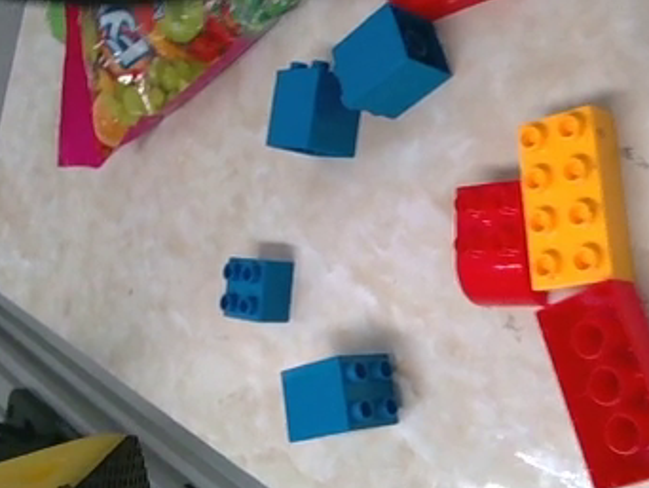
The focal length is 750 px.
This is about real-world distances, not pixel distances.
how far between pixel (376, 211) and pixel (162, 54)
17.7 centimetres

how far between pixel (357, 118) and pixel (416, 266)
8.2 centimetres

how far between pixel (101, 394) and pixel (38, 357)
10.8 centimetres

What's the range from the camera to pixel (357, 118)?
Its depth is about 36.6 centimetres.

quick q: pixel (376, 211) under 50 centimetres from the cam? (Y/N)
Y

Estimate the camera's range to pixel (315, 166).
Roughly 39.0 centimetres.

